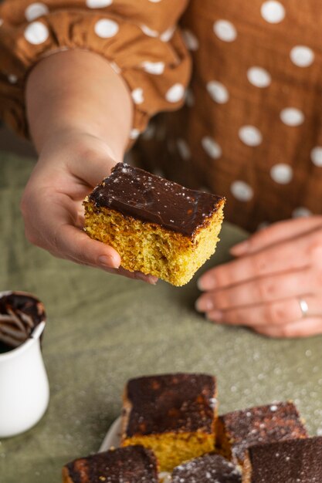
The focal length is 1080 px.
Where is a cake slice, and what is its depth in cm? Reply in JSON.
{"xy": [154, 223], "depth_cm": 57.5}
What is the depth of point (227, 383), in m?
0.740
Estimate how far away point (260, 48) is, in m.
0.801
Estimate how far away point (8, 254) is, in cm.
84.8
